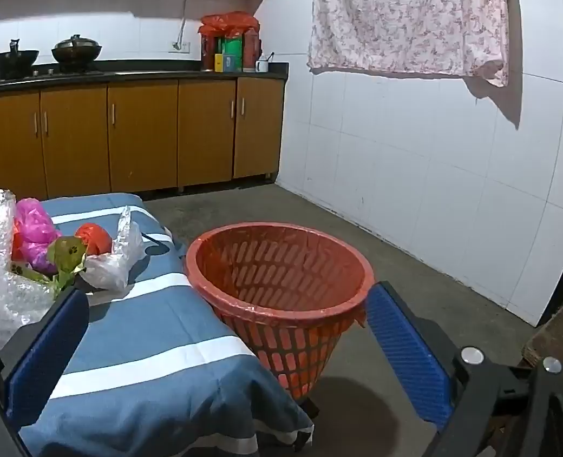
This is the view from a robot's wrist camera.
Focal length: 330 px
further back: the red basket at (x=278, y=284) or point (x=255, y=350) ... the red basket at (x=278, y=284)
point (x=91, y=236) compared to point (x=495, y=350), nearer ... point (x=91, y=236)
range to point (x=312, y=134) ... 2.036 meters
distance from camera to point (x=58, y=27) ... 1.544 meters
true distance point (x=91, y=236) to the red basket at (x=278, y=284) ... 0.373 meters
